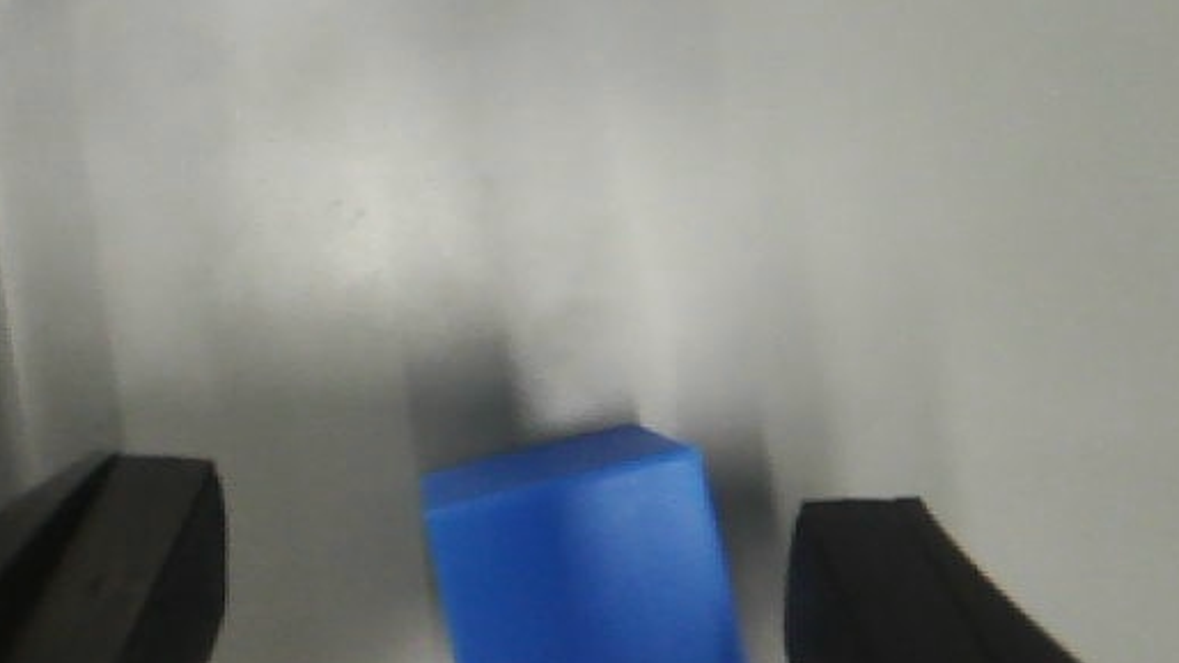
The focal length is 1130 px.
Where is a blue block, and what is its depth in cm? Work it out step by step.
Pixel: (579, 556)
Edges: (450, 635), (725, 573)
Span in the image = √((725 − 450)² + (635 − 573)²) = 282 px
True span ≈ 3.4 cm
Depth = focal length × true span ÷ span in the image = 1130 × 3.4 ÷ 282 = 13.6 cm
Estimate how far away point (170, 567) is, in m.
0.100
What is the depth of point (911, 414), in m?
0.187
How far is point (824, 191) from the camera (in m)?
0.183
